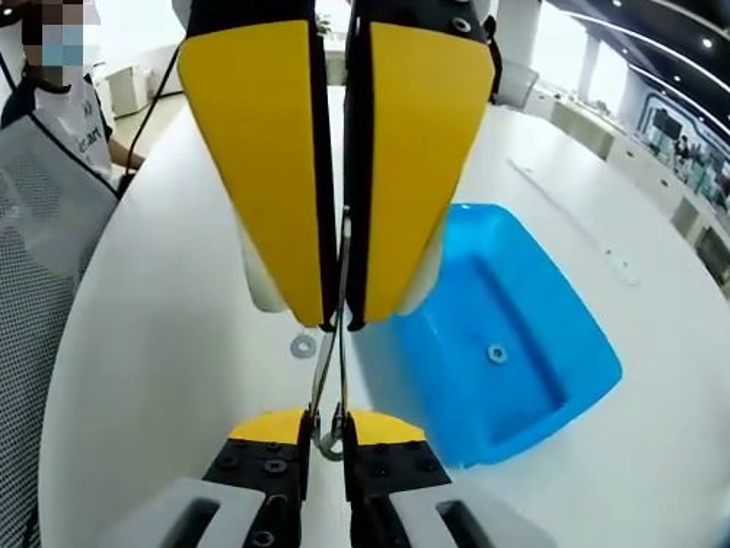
- estimated 3D distance, point (293,341) to point (520,493) (centimetres): 17
- sensor-to-point (273,343) distance (centimetres): 18
- point (175,432) distance from lens (centimetres): 13
- point (424,77) depth (centimetres): 4
- point (293,341) range from camera (centimetres): 18
- viewer distance to point (520,493) (centimetres): 13
- point (124,322) z distance from camera (centimetres): 17
- Euclidean distance point (424,77) to point (124,322) (centimetres): 23
